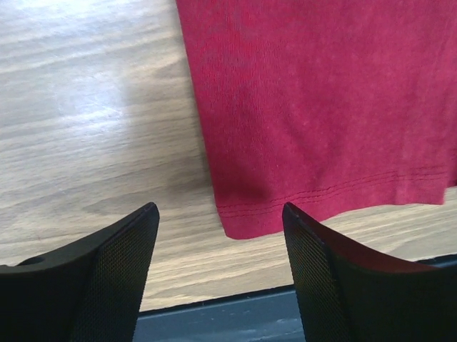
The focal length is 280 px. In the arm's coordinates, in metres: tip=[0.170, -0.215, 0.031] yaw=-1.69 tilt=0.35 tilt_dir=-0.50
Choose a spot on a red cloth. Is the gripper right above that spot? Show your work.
Red cloth: pixel (325, 97)
Going straight down, the gripper lands at: (215, 191)
Error right in the image ≈ 0.057 m
Error up in the image ≈ 0.053 m
Image right, in the arm's axes = (cos(yaw), sin(yaw)) = (cos(-1.69), sin(-1.69)) = (-0.119, -0.993)
Image up, in the arm's axes = (-sin(yaw), cos(yaw)) = (0.993, -0.119)
Move = error right · image right + error up · image up = 0.057 · (-0.119, -0.993) + 0.053 · (0.993, -0.119) = (0.046, -0.063) m
Goal = tip + move = (0.170, -0.215) + (0.046, -0.063) = (0.216, -0.278) m
Length of the move = √(0.046² + (-0.063)²) = 0.078 m
Lined up (within 0.02 m)? 0.078 ≥ 0.02, so no
